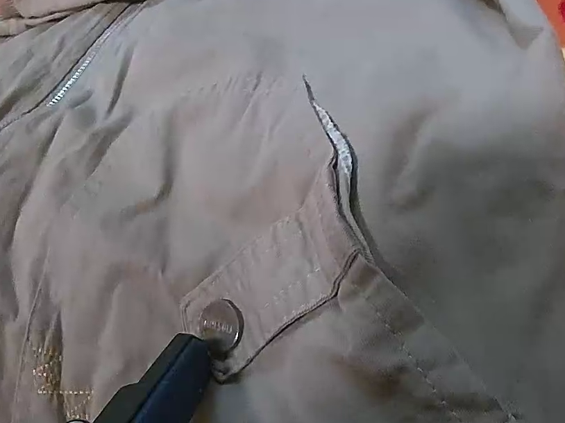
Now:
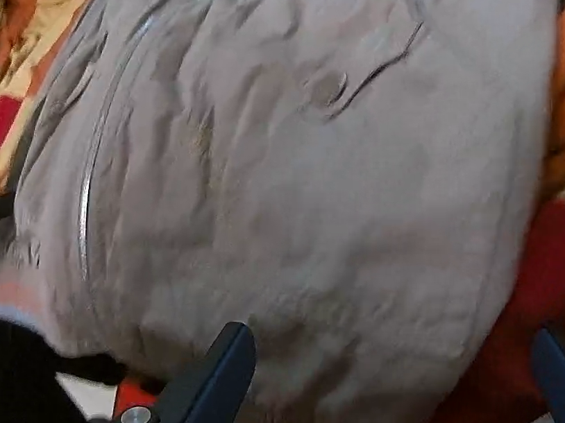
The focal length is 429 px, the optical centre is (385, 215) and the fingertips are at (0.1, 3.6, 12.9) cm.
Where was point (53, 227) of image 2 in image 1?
out of view
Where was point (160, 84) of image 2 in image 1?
out of view
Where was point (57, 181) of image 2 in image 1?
out of view
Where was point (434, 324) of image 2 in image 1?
out of view
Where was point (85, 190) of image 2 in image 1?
out of view
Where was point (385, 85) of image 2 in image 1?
[305, 361]
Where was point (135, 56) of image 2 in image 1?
out of view
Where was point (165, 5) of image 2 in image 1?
[13, 108]
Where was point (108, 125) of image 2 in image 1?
out of view
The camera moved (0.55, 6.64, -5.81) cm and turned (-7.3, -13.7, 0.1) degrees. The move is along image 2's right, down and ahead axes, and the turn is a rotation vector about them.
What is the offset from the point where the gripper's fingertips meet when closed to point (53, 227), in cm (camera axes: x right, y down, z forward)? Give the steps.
Same point in image 1: out of view, so can't triangulate
Depth ≈ 19.1 cm
Right of the camera ≈ -18.9 cm
Down from the camera ≈ 0.7 cm
From the fingertips = (right, down, depth) - fingertips = (-18.9, 0.7, 19.1) - (0.1, 3.6, 12.9) = (-19.0, -2.9, 6.2) cm
If I closed now, would that point be between the fingertips? no
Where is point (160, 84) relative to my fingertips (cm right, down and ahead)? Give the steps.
Same point in image 1: out of view, so can't triangulate
Depth ≈ 18.5 cm
Right of the camera ≈ -11.2 cm
Down from the camera ≈ -6.6 cm
From the fingertips = (right, down, depth) - fingertips = (-11.2, -6.6, 18.5) - (0.1, 3.6, 12.9) = (-11.3, -10.2, 5.6) cm
If I closed now, would that point be between the fingertips? no
